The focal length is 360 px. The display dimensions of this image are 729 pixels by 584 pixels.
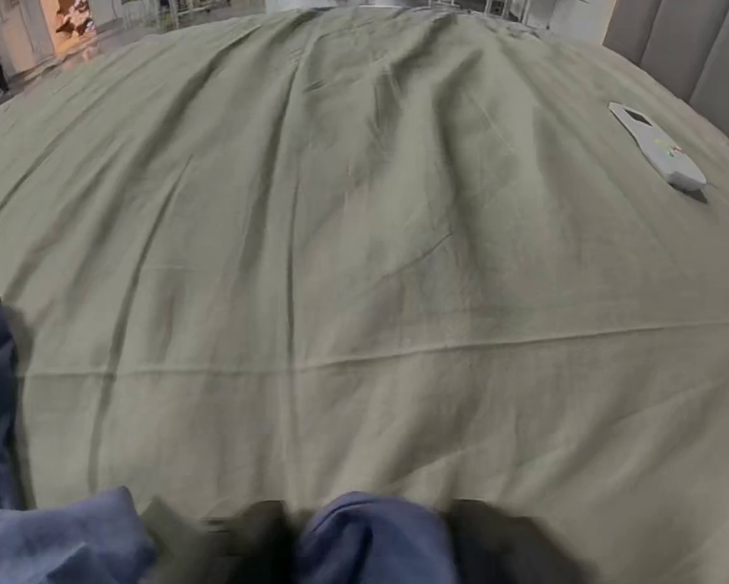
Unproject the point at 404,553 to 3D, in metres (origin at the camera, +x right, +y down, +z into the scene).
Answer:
(0.011, 0.069, 0.079)

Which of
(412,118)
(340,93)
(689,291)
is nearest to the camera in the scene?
(689,291)

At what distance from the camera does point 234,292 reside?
14.3 centimetres

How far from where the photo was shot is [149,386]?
0.118m

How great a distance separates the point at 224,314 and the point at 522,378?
0.383 feet

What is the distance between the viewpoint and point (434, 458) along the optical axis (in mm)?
104

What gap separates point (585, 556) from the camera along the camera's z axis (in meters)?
0.081

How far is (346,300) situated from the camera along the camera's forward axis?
14.1 cm

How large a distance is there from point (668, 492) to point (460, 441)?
3.57 inches

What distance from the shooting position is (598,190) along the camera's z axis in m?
0.200

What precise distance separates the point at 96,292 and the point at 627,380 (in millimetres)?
241

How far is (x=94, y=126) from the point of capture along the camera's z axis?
10.50 inches

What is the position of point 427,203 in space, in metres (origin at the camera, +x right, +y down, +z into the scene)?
(0.031, -0.045, 0.178)

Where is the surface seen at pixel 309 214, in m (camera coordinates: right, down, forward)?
(-0.026, -0.037, 0.171)

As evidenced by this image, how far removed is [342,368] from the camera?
0.405ft

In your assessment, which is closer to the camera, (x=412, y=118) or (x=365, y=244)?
(x=365, y=244)

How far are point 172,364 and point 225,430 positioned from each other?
0.116 ft

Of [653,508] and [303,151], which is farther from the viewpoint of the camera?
[303,151]

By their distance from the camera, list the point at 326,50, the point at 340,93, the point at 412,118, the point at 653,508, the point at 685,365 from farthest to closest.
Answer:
the point at 326,50
the point at 340,93
the point at 412,118
the point at 685,365
the point at 653,508

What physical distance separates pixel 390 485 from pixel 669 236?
22.9cm

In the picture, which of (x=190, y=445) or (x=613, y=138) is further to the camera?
(x=613, y=138)

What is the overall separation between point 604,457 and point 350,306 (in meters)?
0.112

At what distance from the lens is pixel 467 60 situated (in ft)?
1.123
